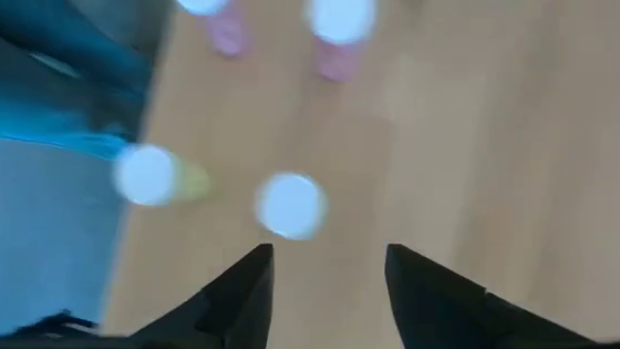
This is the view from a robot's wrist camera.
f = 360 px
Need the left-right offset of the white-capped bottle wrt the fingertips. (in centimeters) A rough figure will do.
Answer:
1 cm left, roughly.
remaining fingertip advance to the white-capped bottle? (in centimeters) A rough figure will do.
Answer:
Roughly 4 cm.
